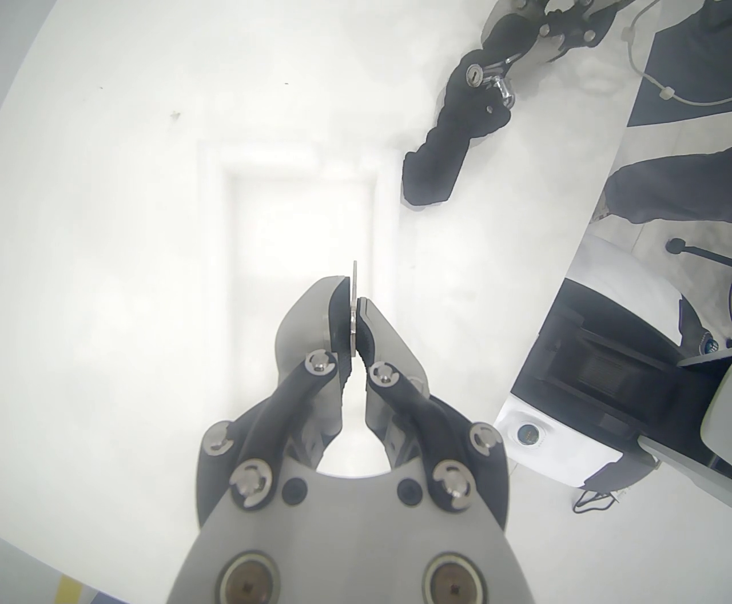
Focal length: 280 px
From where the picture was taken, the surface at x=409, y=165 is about 9.8 in away.
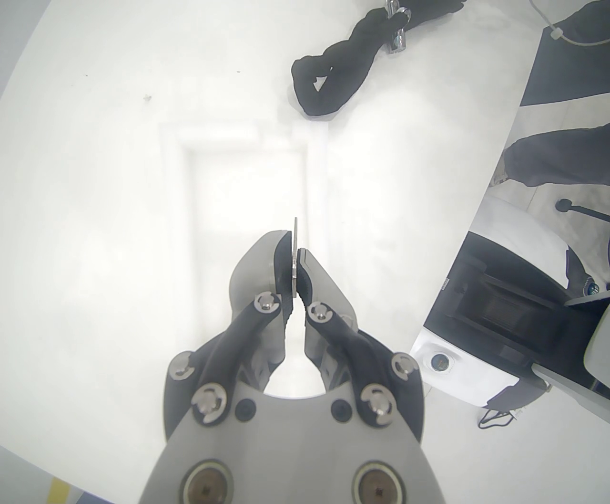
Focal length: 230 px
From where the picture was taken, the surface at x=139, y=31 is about 9.4 in away.
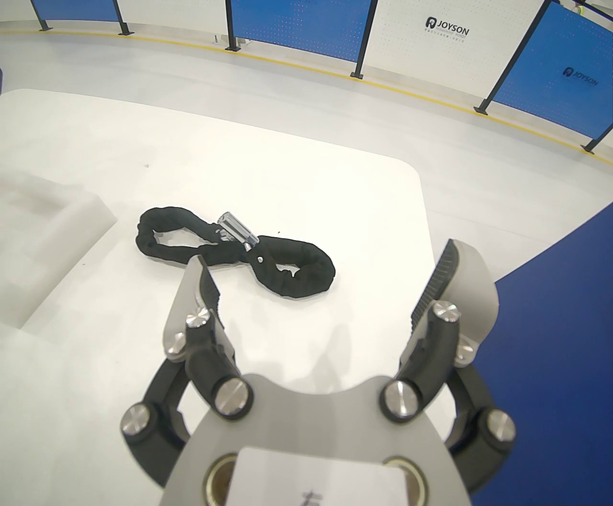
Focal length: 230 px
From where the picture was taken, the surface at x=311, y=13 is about 84.0 in away.
